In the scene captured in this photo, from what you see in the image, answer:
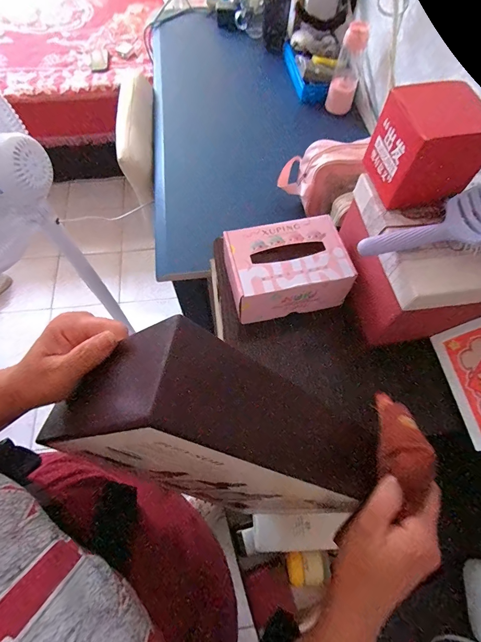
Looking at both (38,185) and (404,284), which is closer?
(404,284)

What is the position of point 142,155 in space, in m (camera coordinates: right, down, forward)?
(-0.269, -0.455, 0.887)

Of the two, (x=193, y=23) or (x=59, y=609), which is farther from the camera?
(x=193, y=23)

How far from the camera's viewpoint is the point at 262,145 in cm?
114.8

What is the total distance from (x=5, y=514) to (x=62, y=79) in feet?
6.947

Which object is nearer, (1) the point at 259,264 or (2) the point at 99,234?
(1) the point at 259,264

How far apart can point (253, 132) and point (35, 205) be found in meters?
0.817

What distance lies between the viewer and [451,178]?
41.7 centimetres

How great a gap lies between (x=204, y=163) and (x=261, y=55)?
46.1cm

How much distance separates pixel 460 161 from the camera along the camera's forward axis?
39.5cm

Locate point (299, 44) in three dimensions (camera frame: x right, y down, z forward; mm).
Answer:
(207, -966, 1128)

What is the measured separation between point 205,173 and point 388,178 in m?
0.933

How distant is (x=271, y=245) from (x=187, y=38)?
1.287 metres

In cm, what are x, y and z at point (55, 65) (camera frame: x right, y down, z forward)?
(-97.3, -134.0, 169.6)

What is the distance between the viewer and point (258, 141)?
114.9 centimetres

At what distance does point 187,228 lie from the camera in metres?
1.266

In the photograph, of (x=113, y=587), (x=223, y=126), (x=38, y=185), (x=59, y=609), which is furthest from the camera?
(x=223, y=126)

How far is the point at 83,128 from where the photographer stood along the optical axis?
5.745 feet

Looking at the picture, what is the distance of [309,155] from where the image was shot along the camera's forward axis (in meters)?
0.695

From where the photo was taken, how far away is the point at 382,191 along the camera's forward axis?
1.458ft

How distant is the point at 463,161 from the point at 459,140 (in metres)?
0.036

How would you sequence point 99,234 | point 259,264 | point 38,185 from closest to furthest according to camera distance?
point 259,264
point 38,185
point 99,234

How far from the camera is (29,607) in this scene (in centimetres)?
16.2
